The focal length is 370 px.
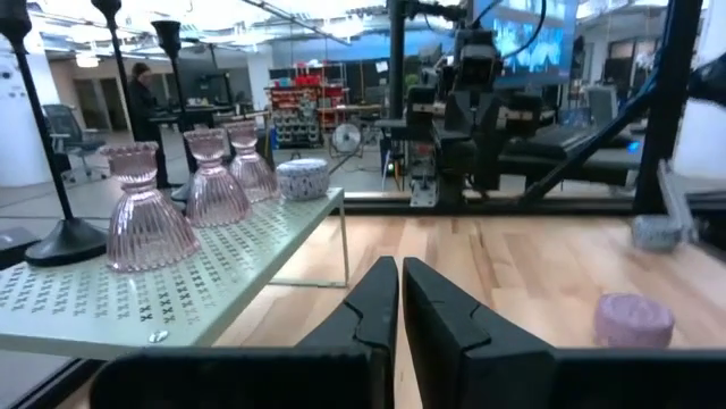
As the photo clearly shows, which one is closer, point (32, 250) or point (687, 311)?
point (32, 250)

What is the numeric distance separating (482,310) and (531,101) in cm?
54.8

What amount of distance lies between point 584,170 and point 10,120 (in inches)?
202.29

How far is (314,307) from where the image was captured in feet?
1.585

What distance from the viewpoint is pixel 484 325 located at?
0.065 metres

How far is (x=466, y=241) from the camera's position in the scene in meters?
0.644

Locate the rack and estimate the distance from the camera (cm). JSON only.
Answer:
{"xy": [227, 256], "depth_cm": 30.1}

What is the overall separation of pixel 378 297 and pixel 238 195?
1.148 feet

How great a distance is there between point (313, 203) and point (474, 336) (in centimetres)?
38.2

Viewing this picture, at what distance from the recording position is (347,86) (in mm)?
3993

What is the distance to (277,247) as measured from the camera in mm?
314

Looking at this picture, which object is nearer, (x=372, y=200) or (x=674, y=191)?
(x=674, y=191)

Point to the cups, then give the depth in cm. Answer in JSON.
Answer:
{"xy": [144, 216], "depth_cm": 28.6}

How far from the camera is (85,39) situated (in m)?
3.826

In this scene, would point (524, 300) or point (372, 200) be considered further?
point (372, 200)

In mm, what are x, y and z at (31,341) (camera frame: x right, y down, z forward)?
(-191, 76, 207)

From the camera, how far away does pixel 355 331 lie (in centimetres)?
6.3

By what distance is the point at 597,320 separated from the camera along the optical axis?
37.7 centimetres

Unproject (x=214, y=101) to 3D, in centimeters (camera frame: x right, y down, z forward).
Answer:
(-153.8, -108.0, 371.6)
